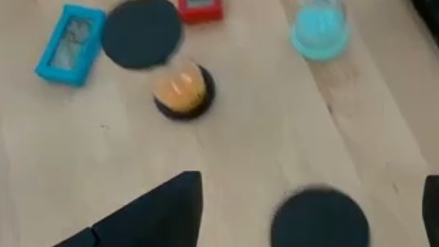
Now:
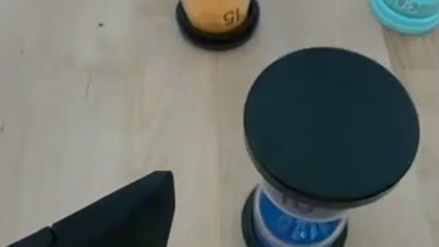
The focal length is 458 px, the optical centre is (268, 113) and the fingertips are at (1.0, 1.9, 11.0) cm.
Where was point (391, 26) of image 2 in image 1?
[312, 58]
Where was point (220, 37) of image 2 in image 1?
[193, 111]
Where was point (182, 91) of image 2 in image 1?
[180, 158]
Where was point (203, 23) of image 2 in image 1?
[180, 108]
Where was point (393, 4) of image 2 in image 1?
[309, 44]
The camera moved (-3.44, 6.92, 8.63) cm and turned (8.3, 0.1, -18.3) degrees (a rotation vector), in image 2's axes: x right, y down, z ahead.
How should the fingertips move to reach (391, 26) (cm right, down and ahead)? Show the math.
Match in image 1: (312, 58)
Lens distortion: small
Without the rotation = (312, 58) rotated by (-8.3, -0.1, 18.3) degrees = (315, 140)
Disparity in y = 140 − 26 = 114 px
Pixels from centre = 140 − 113 = 27 px
Depth = (focal length × move down − pixels from centre × move ahead) ÷ disparity = (458 × 6.92 − 27 × 8.63) ÷ 114 = (3169.36 − 233.01) ÷ 114 = 2936.35 ÷ 114 = 25.8 cm
Right of the camera = (x − centre x) × depth ÷ focal length = (391 − 268) × 25.8 ÷ 458 = 6.9 cm
Down from the camera = (y − centre y) × depth ÷ focal length = (26 − 113) × 25.8 ÷ 458 = -4.9 cm
From the fingertips = (right, down, depth) − fingertips = (6.9, -4.9, 25.8) − (1.0, 1.9, 11.0) = (5.9, -6.8, 14.8) cm
Would closing now pinch that exact spot? no
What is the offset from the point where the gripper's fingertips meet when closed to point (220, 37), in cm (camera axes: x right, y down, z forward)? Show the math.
Match in image 1: (193, 111)
Lens distortion: small
Without the rotation = (193, 111) rotated by (-8.3, -0.1, 18.3) degrees = (186, 153)
Disparity in y = 153 − 37 = 116 px
Pixels from centre = 153 − 113 = 40 px
Depth = (focal length × move down − pixels from centre × move ahead) ÷ disparity = (458 × 6.92 − 40 × 8.63) ÷ 116 = (3169.36 − 345.2) ÷ 116 = 2824.16 ÷ 116 = 24.3 cm
Right of the camera = (x − centre x) × depth ÷ focal length = (220 − 268) × 24.3 ÷ 458 = -2.5 cm
Down from the camera = (y − centre y) × depth ÷ focal length = (37 − 113) × 24.3 ÷ 458 = -4.0 cm
From the fingertips = (right, down, depth) − fingertips = (-2.5, -4.0, 24.3) − (1.0, 1.9, 11.0) = (-3.5, -5.9, 13.3) cm
Would closing now pinch that exact spot? no
